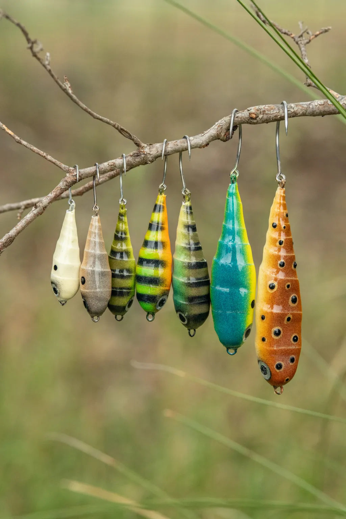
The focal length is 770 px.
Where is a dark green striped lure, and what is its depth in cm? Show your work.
Position in the image: (189, 266)
Edge pixels: (184, 135), (192, 336)
Span in the image = √((192 - 184)² + (336 - 135)²) = 201 px
True span ≈ 8.7 cm
Depth = focal length · true span / span in the image = 770 · 8.7 / 201 = 33.3 cm
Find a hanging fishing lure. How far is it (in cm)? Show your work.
Position in the image: (278, 292)
Edge pixels: (278, 394), (284, 101)
Span in the image = √((284 - 278)² + (394 - 101)²) = 293 px
True span ≈ 12.4 cm
Depth = focal length · true span / span in the image = 770 · 12.4 / 293 = 32.6 cm
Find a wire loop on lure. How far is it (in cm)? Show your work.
Position in the image: (280, 174)
Edge pixels: (279, 186), (283, 100)
Span in the image = √((283 - 279)² + (186 - 100)²) = 86 px
True span ≈ 3.6 cm
Depth = focal length · true span / span in the image = 770 · 3.6 / 86 = 32.2 cm
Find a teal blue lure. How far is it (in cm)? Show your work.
Position in the image: (233, 276)
Edge pixels: (232, 354), (233, 177)
Span in the image = √((233 - 232)² + (354 - 177)²) = 177 px
True span ≈ 7.6 cm
Depth = focal length · true span / span in the image = 770 · 7.6 / 177 = 33.1 cm
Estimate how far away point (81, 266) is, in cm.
34.4
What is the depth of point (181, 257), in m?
0.33
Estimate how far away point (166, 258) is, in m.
0.34
